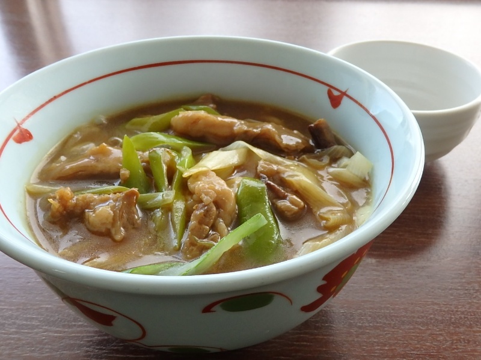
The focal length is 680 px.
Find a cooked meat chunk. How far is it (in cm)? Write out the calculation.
Location: (239, 131)
Opposite edges: (171, 121), (311, 145)
Apparent size = sqrt((311 - 171)^2 + (145 - 121)^2) = 142 px
True size ≈ 6.8 cm
Depth = focal length * true size / apparent size = 680 * 6.8 / 142 = 32.6 cm
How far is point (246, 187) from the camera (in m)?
0.289
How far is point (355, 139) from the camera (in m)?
0.310
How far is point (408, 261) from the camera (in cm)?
30.8
